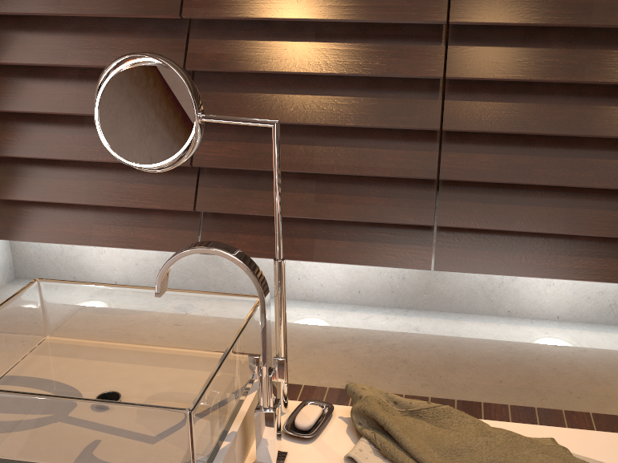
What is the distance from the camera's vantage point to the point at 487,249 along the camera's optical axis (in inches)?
110

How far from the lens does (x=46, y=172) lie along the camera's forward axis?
3098 mm

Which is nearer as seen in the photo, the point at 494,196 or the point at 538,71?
the point at 538,71

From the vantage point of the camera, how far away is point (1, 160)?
3147 millimetres

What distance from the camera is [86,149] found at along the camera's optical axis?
298 centimetres

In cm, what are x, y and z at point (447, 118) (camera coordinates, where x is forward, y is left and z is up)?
(263, -51, 42)

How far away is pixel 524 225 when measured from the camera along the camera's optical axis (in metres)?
2.70

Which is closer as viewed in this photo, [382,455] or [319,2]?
[382,455]

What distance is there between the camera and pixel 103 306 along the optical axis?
1247 millimetres

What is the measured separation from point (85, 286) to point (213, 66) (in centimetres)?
166

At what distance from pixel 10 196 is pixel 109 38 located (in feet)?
2.71

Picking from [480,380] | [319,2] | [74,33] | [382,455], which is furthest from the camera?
[74,33]

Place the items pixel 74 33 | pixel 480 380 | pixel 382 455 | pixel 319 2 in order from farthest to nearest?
pixel 74 33 > pixel 319 2 > pixel 480 380 > pixel 382 455

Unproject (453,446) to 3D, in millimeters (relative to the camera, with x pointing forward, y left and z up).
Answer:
(1054, -217, -324)

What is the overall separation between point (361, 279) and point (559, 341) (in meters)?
0.86

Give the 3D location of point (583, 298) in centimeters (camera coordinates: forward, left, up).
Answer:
(292, -115, -28)

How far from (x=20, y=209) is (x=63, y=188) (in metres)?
0.28

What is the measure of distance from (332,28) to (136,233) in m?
1.19

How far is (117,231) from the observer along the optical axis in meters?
3.09

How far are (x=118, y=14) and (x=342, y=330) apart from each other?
1.47 meters

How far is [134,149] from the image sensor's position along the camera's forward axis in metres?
1.12

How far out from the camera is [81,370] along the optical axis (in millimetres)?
1184

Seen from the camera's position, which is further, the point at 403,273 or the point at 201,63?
the point at 403,273
